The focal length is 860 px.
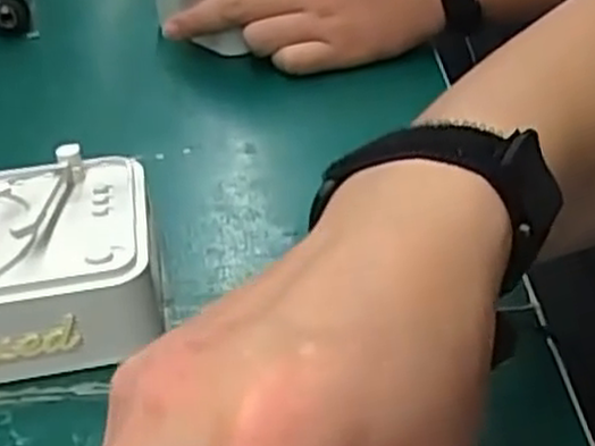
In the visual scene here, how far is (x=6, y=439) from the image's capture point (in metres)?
0.330

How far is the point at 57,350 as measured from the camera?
34.6cm

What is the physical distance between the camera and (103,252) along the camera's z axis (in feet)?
1.150

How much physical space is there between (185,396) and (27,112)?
432 mm

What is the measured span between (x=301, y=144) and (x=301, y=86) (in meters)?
0.070

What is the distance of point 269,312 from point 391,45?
0.403m

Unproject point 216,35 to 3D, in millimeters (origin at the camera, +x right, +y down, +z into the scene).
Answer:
(-55, -127, 583)

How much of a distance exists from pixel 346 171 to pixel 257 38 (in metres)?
0.322

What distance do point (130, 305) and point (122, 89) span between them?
0.262m

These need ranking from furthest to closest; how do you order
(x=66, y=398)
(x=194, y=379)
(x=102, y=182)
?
(x=102, y=182) > (x=66, y=398) > (x=194, y=379)

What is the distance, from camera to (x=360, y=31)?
54.9 cm

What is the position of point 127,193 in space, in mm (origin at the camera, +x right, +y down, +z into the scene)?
(-76, -13, 388)

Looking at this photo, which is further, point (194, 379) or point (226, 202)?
point (226, 202)

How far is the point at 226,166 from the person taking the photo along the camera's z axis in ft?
1.565

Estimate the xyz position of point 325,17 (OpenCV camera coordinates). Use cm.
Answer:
(1.8, -13.2, 54.6)

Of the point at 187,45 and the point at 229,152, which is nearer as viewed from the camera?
the point at 229,152

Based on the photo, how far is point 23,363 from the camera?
347 millimetres

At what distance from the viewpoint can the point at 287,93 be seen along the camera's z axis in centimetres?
55.6

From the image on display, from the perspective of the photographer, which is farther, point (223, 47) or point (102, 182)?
point (223, 47)

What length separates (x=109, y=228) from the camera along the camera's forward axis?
0.364 metres

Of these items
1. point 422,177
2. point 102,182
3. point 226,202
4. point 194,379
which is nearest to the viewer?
point 194,379

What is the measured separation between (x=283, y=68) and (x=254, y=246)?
0.599ft

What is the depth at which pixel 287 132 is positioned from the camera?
51.9 centimetres
